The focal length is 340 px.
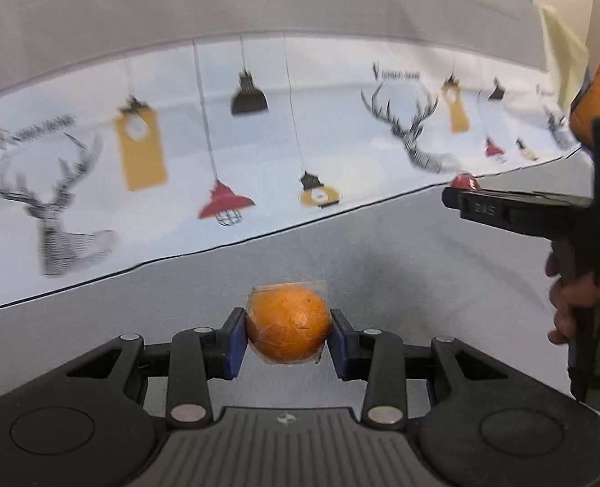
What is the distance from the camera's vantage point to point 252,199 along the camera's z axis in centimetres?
47.1

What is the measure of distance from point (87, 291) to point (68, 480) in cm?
37.4

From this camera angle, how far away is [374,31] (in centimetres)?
49.4

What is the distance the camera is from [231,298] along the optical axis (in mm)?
356

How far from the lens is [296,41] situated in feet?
1.479

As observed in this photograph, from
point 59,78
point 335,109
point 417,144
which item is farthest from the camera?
point 417,144

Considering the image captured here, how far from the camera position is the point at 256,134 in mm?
479

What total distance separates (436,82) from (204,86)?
458mm

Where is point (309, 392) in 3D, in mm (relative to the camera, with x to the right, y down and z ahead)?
(10, 136, 284)

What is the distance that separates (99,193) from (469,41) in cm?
78.5

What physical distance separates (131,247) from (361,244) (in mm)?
299

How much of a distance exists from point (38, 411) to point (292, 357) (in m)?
0.093

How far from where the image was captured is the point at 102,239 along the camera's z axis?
15.39 inches

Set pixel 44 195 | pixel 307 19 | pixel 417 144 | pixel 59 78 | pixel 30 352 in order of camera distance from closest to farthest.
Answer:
pixel 30 352 → pixel 59 78 → pixel 44 195 → pixel 307 19 → pixel 417 144

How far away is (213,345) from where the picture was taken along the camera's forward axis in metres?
0.100

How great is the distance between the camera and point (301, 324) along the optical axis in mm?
126

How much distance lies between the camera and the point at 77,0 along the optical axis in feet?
0.946

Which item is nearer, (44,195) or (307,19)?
(44,195)

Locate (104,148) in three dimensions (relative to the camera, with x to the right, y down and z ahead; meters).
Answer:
(-0.271, -0.131, 0.394)

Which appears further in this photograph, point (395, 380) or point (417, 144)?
point (417, 144)

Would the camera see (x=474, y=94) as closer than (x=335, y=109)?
No

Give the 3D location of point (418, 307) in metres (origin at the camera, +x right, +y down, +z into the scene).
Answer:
(0.135, 0.073, 0.360)

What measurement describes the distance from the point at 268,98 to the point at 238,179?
13.1 cm
